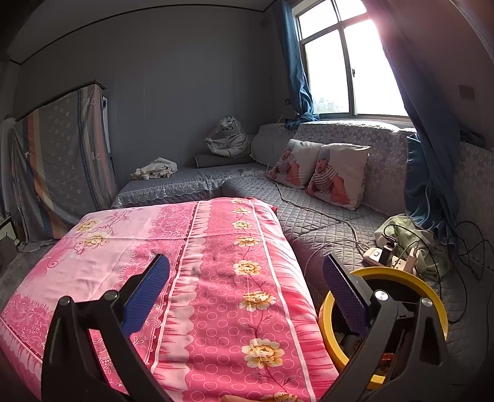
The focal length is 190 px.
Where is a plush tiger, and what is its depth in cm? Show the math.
Position in the image: (230, 141)
Edges: (216, 128), (243, 155)
Size in the image = √((243 − 216)² + (155 − 128)²) = 38 px
Real size ≈ 46.5 cm
Distance from the camera = focal length × real size / size in the image = 190 × 46.5 / 38 = 232.5 cm
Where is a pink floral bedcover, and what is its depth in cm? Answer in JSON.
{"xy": [232, 321], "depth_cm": 22.3}
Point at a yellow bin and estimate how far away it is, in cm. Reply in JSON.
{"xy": [378, 277], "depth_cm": 31.0}
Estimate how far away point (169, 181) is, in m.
1.59
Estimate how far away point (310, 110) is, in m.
1.70
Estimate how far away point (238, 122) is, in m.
2.21
